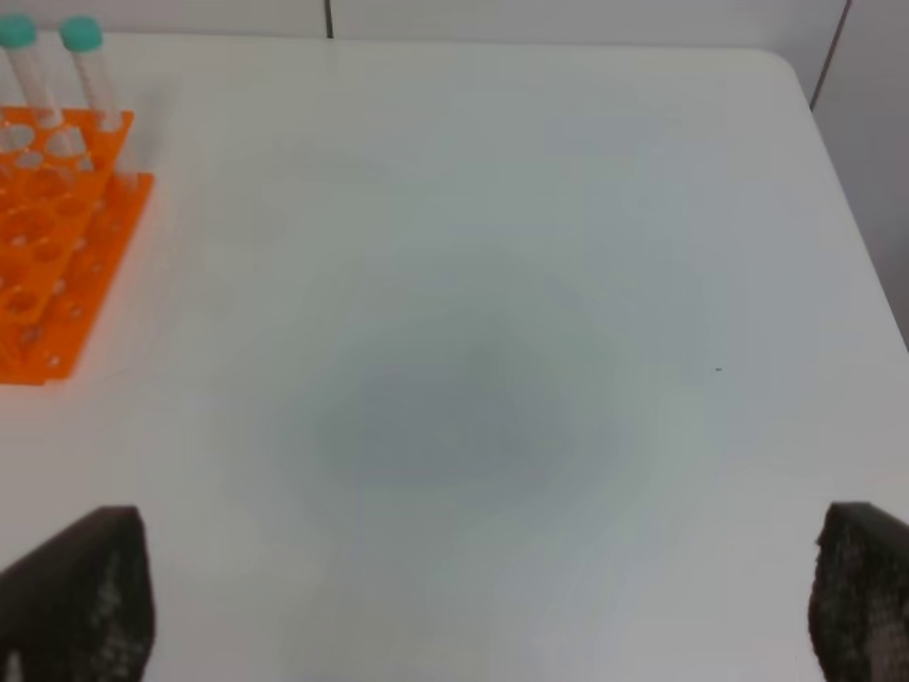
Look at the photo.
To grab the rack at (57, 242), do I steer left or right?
Left
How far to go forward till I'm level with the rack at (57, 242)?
Approx. 33.5 cm
